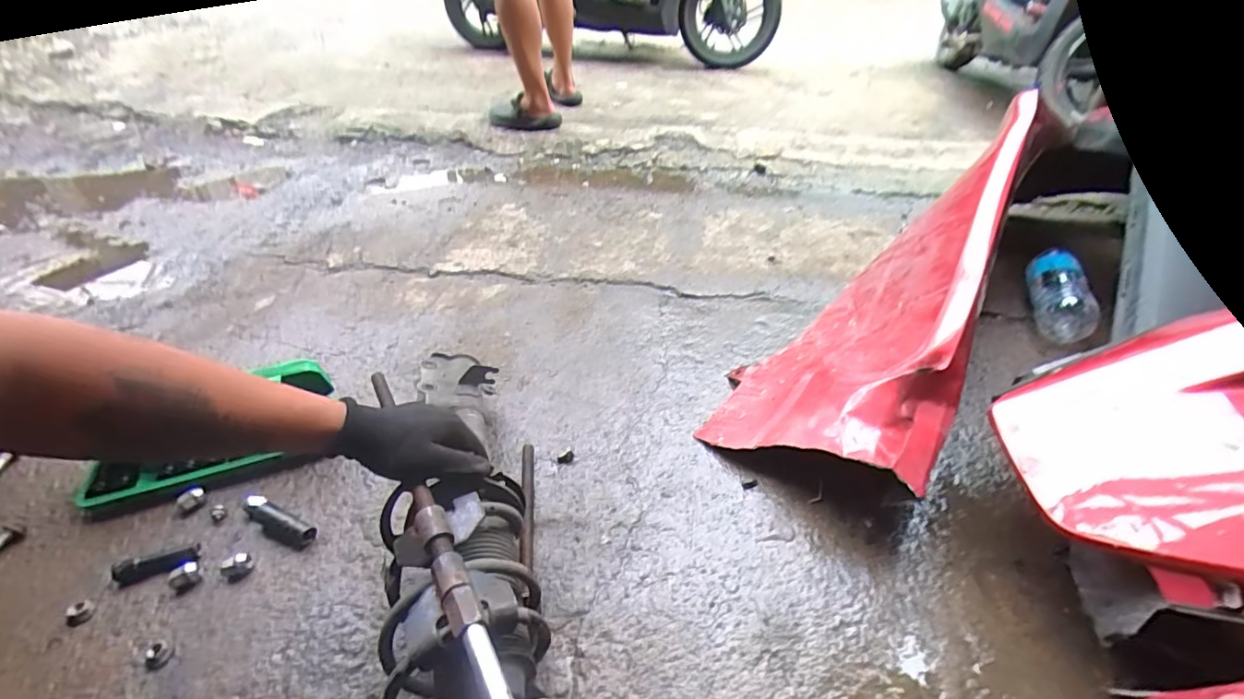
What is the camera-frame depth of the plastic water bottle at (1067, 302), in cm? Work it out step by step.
Edges: (1040, 253), (1080, 341)
Real span across the line of sight ≈ 17.0 cm
Span in the image = sqrt((1080 - 1040)^2 + (341 - 253)^2) = 97 px
Focal length ≈ 530 px
Depth = focal length * real span / span in the image = 530 * 17.0 / 97 = 92.9 cm
